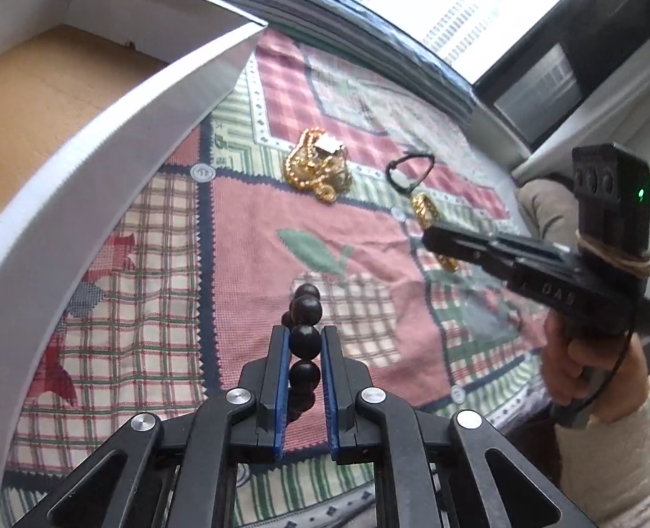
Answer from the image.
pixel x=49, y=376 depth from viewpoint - 11.8 centimeters
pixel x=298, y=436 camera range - 18.6 centimeters
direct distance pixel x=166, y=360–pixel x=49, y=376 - 7.9 centimeters
